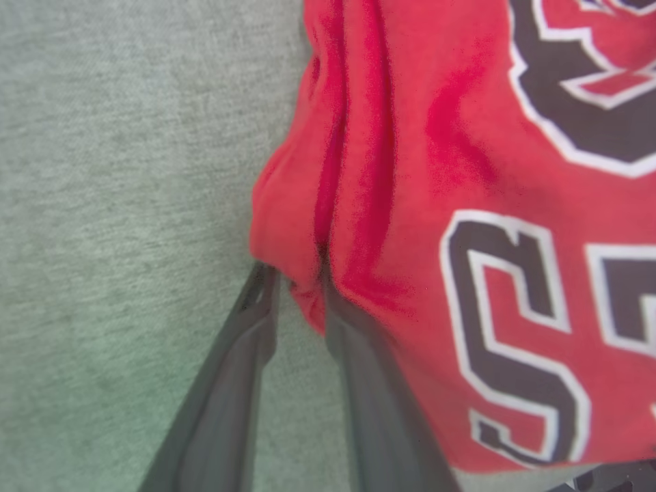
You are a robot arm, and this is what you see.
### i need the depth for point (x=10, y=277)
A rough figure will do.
8 centimeters

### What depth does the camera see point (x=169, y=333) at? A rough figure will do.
9 centimeters

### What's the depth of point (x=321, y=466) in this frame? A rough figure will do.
11 centimeters

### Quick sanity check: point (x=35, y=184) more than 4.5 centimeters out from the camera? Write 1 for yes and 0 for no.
1

